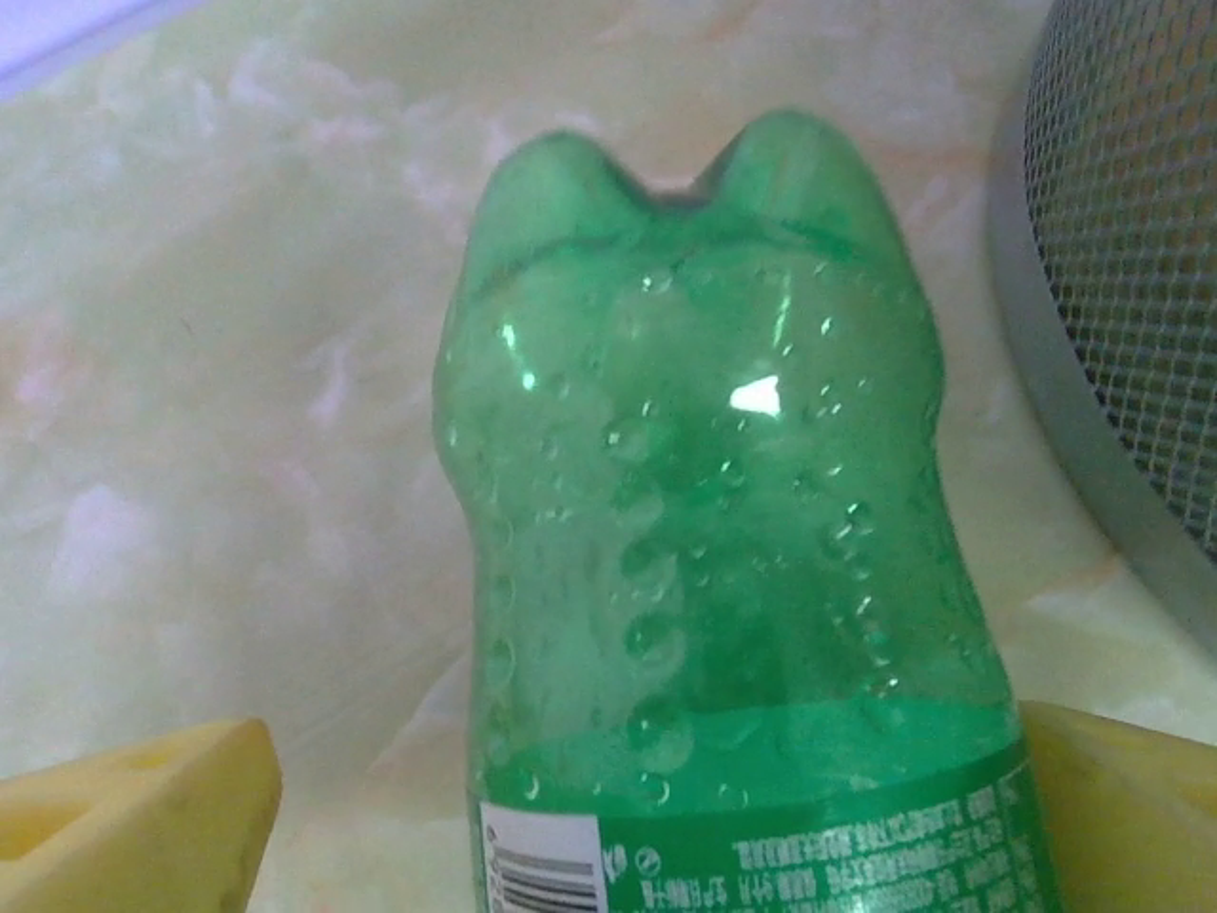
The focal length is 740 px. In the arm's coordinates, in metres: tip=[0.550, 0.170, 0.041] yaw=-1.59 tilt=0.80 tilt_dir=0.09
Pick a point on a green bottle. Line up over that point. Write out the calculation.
Green bottle: pixel (826, 733)
Spot straight below the gripper: (627, 747)
Offset right in the image: about 0.020 m
Offset up in the image: about 0.001 m
Image right, in the arm's axes = (cos(yaw), sin(yaw)) = (cos(-1.59), sin(-1.59)) = (-0.019, -1.000)
Image up, in the arm's axes = (-sin(yaw), cos(yaw)) = (1.000, -0.019)
Move = offset right * image right + offset up * image up = 0.020 * (-0.019, -1.000) + 0.001 * (1.000, -0.019) = (0.001, -0.020) m
Goal = tip + move = (0.550, 0.170) + (0.001, -0.020) = (0.551, 0.150) m
Distance to move = sqrt(0.001^2 + (-0.020)^2) = 0.02002 m
Lined up before the move (within 0.02 m)? 0.02002 >= 0.02, so no
